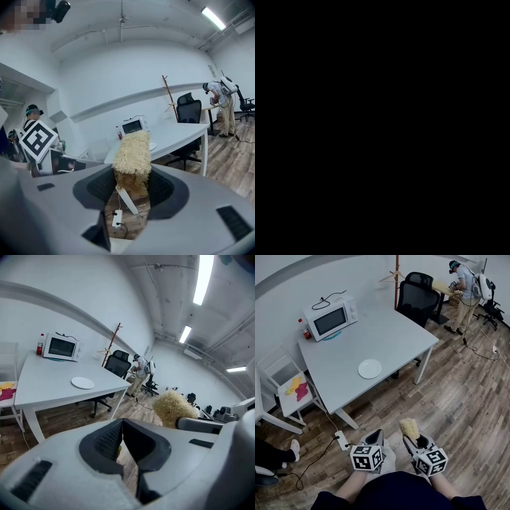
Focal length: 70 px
I want the one farther from the camera, the spot at pixel (66, 379) or the spot at pixel (74, 348). Reply in plain English.

It would be the spot at pixel (74, 348).

Give the depth of the plate at (83, 383) relative to the camera. [cm] Roughly is fine. Reply in plain English.

The depth is 44 cm.

What's the camera depth reading for the spot at pixel (162, 340)? [cm] Roughly is fine. Reply in plain English.

The spot at pixel (162, 340) sits about 390 cm away.

If you stretched a string from the plate at (83, 383) straight to the spot at pixel (175, 349), how long would it be? [cm] Roughly is fine. Reply in plain English.

The distance is about 481 cm.

nearer the camera? the spot at pixel (105, 320) or the spot at pixel (175, 349)
Reply in plain English.

The spot at pixel (105, 320) is closer.

